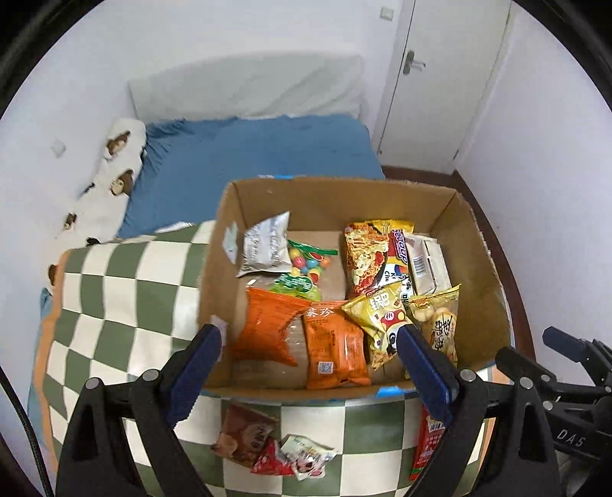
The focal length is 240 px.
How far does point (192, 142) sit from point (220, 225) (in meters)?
1.155

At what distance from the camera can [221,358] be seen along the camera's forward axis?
0.766 feet

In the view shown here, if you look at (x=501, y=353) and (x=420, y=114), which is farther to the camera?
(x=420, y=114)

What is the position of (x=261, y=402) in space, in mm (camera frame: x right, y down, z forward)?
(-59, 176, 248)

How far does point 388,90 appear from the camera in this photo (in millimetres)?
1211

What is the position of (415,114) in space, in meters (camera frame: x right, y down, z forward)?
(0.787, -1.070, 1.358)

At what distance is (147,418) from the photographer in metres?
0.045

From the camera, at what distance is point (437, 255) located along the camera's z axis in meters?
0.313

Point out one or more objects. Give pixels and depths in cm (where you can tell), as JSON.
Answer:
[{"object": "blue sheet", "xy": [249, 153], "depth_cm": 102.6}, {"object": "silver pack", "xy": [264, 249], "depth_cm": 30.2}, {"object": "cardboard box", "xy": [333, 195], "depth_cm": 30.8}, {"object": "bear-print pillow", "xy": [115, 164]}]

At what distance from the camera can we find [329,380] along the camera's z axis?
248 millimetres

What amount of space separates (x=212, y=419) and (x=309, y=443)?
12.6cm

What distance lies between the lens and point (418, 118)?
1390 mm

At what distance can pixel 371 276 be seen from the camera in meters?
0.296

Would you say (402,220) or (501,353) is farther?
(402,220)

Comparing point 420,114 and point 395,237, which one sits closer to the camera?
point 395,237

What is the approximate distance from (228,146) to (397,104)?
1.186 m

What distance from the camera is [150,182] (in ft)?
2.971

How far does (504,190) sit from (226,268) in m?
1.937
